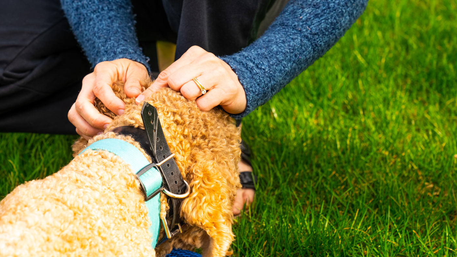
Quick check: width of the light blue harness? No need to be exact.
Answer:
1 in.
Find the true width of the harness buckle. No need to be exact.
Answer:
1 in.
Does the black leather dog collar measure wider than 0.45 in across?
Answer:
Yep.
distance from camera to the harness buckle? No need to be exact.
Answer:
32 in.
